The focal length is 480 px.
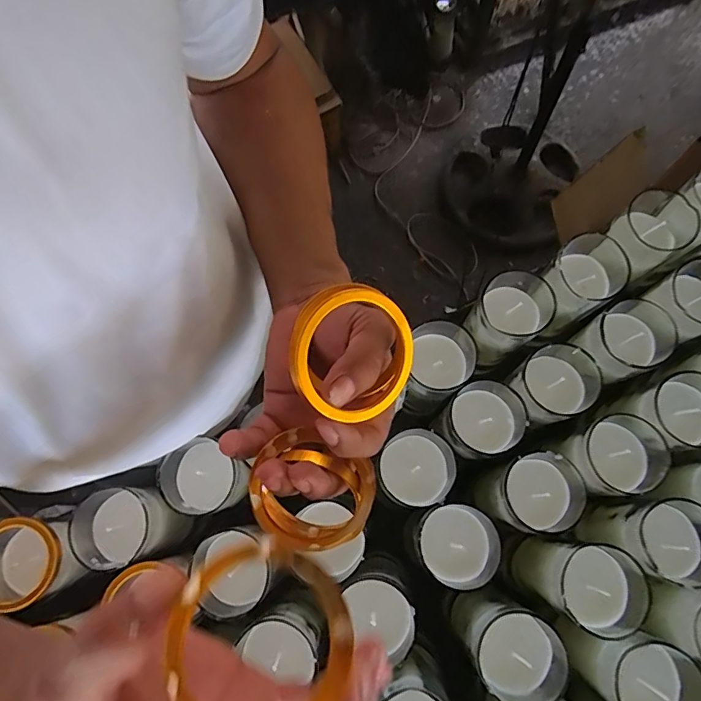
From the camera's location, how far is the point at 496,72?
196.6cm

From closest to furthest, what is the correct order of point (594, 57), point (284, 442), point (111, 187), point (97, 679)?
point (97, 679), point (111, 187), point (284, 442), point (594, 57)

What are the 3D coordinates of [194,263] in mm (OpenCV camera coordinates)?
(-93, -52, 287)

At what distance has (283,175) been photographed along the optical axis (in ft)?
1.18

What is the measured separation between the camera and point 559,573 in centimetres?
42.6

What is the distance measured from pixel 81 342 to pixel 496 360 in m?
0.46

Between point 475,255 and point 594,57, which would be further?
point 594,57

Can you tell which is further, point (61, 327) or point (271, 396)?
point (271, 396)

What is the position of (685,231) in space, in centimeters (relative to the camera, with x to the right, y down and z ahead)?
(35.1, -12.5, 50.2)

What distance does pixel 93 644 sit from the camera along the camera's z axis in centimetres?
17.5

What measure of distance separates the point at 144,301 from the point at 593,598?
1.399ft

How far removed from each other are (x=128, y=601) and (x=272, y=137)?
31.3 cm

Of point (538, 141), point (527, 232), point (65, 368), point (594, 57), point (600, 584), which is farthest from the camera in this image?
point (594, 57)

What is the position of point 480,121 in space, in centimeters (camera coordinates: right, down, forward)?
(49.1, -87.0, 181.8)

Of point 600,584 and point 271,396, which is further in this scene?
point 600,584

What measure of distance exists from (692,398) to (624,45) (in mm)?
2248

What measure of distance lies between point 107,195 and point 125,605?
0.17 m

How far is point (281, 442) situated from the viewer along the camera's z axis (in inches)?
11.79

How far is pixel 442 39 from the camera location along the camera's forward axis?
2053mm

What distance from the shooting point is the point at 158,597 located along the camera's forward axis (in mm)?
185

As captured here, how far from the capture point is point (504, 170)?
1659 millimetres

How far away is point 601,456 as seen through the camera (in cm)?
45.9

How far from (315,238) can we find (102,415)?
0.616 feet
